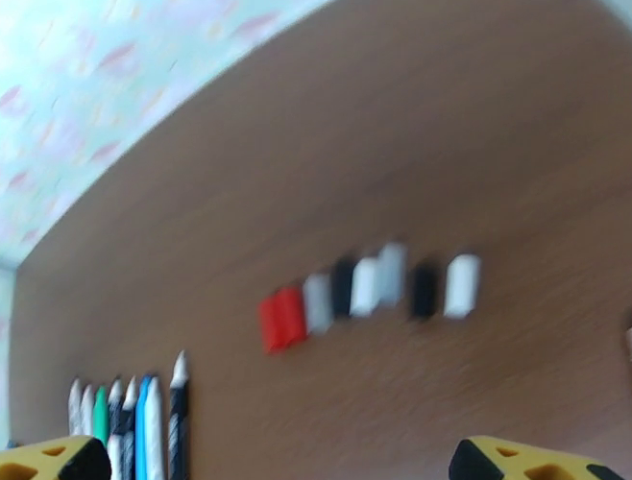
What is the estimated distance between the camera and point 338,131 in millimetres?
340

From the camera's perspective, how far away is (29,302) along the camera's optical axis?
62.5 centimetres

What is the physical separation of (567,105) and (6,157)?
0.76 m

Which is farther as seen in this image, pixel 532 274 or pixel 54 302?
pixel 54 302

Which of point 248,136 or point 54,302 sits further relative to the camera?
point 54,302

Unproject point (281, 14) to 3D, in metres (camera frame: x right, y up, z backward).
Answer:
(-0.039, 0.289, -0.457)

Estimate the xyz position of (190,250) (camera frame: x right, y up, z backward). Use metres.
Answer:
(-0.124, -0.010, -0.390)

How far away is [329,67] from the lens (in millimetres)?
374

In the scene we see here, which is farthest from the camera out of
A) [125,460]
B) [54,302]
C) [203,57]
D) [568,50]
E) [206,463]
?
[54,302]

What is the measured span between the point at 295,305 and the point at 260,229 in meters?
0.09

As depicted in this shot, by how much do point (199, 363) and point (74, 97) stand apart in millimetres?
423

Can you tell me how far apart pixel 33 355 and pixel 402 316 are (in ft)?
2.10

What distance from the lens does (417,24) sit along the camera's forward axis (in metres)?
0.34

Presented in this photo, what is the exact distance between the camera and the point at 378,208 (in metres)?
0.29

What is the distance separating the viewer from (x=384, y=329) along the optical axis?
26.2cm

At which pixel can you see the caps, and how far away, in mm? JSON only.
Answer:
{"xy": [283, 321], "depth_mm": 287}

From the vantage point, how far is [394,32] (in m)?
0.35

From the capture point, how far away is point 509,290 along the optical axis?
0.742 feet
